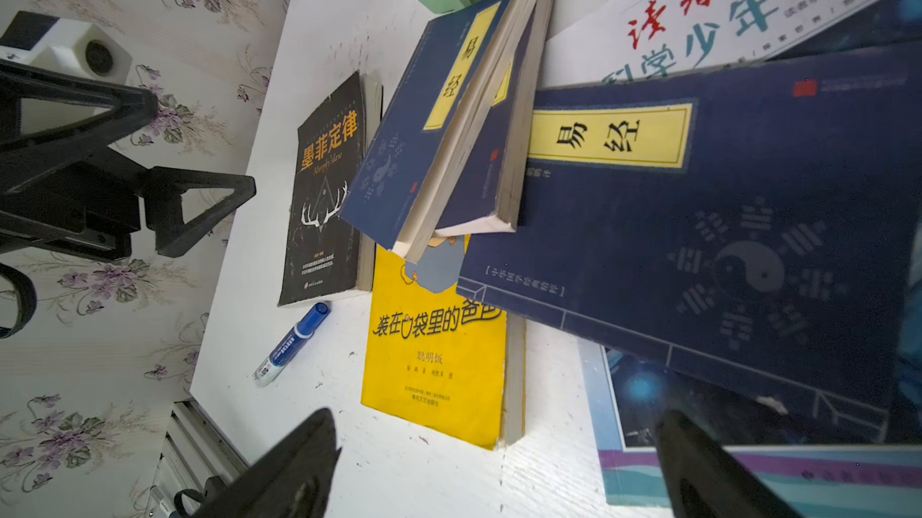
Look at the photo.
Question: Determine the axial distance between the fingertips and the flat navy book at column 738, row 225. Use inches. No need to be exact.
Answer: roughly 3 in

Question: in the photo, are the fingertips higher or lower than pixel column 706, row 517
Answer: higher

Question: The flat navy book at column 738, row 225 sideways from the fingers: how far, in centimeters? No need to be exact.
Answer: 11 cm right

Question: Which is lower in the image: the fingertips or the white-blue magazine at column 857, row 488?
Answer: the white-blue magazine at column 857, row 488

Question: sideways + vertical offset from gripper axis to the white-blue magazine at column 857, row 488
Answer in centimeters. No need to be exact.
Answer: 13 cm right, 4 cm down

